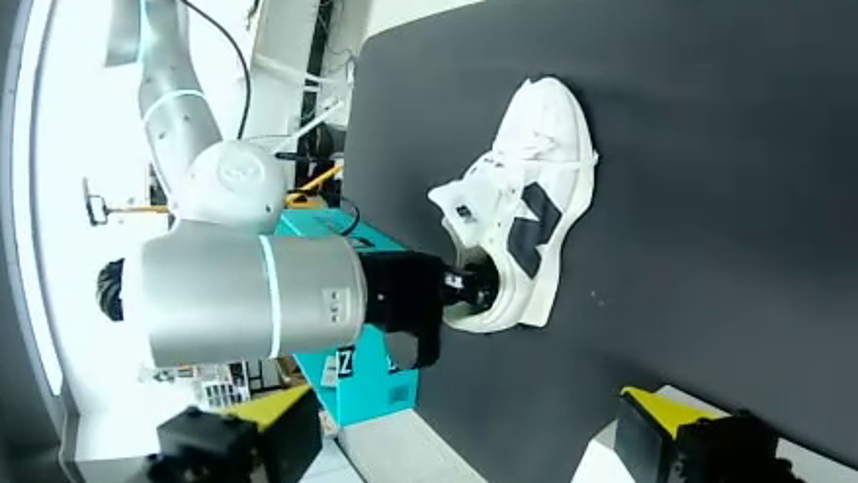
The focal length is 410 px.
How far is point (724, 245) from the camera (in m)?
0.31
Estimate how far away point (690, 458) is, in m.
0.06
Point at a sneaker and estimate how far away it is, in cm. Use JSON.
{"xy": [513, 212], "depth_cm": 40.3}
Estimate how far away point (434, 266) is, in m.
0.37
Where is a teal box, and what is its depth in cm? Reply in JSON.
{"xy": [356, 382], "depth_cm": 62.4}
